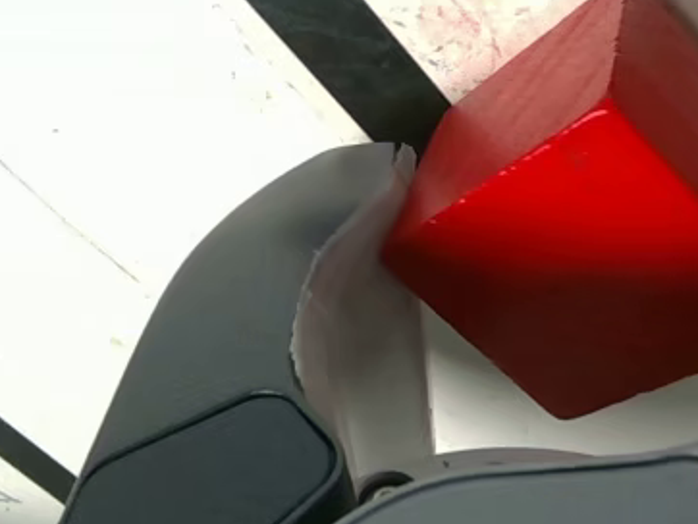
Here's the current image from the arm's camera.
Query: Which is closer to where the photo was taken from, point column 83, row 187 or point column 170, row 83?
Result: point column 170, row 83
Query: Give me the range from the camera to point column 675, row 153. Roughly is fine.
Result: 0.09 metres
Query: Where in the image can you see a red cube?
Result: column 606, row 241
